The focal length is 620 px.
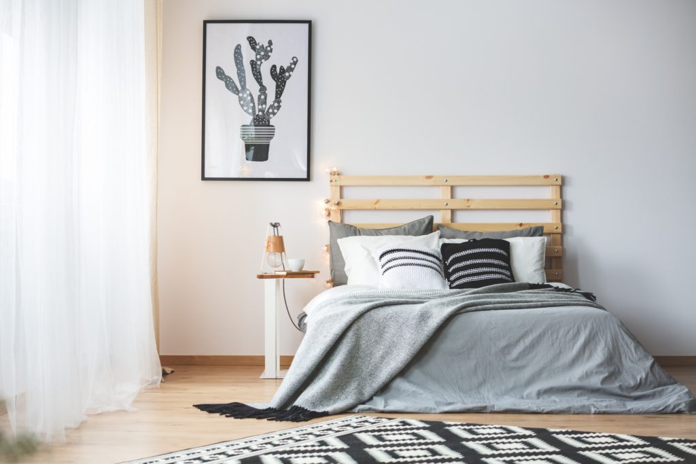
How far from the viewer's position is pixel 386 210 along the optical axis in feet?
13.8

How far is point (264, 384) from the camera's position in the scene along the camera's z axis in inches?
136

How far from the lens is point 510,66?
13.9ft

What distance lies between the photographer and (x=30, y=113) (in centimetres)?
225

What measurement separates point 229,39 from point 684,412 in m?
3.44

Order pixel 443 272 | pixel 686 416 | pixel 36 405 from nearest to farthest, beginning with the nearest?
1. pixel 36 405
2. pixel 686 416
3. pixel 443 272

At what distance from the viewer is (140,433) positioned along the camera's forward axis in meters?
2.42

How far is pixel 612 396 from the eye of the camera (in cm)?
272

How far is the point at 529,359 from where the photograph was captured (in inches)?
110

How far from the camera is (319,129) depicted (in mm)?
4227

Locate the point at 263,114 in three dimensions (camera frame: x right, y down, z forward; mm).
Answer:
(-572, -795, 4203)

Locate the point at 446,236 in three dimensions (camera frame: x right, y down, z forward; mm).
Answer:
(646, 27, 4062)

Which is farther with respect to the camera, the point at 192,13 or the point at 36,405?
the point at 192,13

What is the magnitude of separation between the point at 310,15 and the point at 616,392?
9.93 feet

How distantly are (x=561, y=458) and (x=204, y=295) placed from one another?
2737mm

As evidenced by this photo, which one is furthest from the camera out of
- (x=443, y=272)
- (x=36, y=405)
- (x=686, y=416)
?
(x=443, y=272)

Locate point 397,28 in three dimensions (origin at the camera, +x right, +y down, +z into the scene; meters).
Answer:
(0.34, -1.39, 4.24)

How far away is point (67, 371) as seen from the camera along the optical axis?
241 cm

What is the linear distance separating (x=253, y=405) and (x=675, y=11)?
3767 millimetres

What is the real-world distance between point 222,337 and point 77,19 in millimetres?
2271

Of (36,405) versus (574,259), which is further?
(574,259)

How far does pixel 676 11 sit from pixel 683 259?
169 cm

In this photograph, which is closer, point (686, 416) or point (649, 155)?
point (686, 416)
